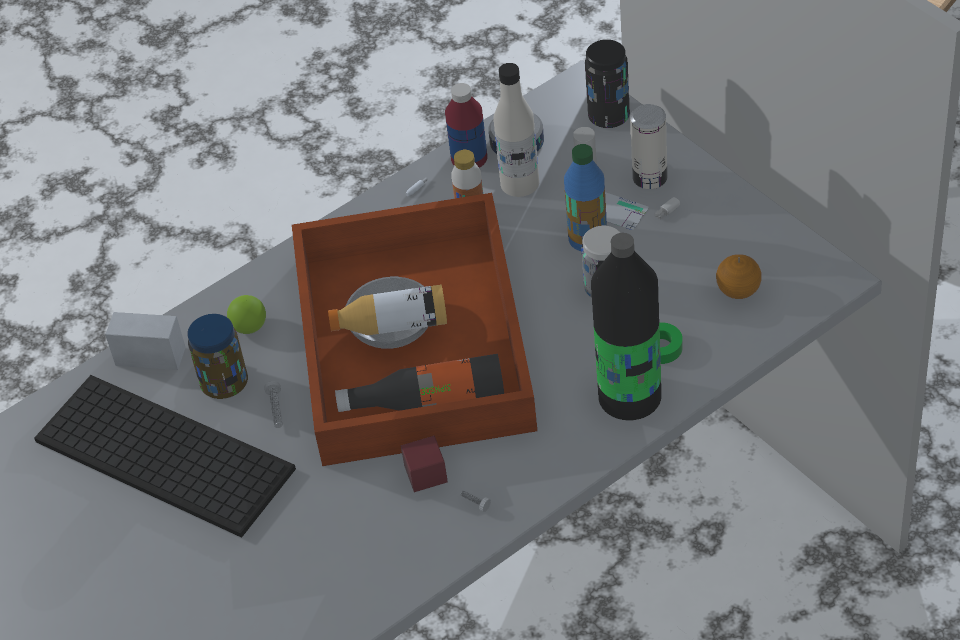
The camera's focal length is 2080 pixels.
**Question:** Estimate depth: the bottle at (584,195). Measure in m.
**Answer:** 3.0 m.

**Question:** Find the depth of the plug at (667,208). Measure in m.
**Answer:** 3.1 m.

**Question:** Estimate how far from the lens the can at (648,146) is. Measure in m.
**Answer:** 3.1 m.

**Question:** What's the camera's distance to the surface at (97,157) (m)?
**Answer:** 4.4 m.

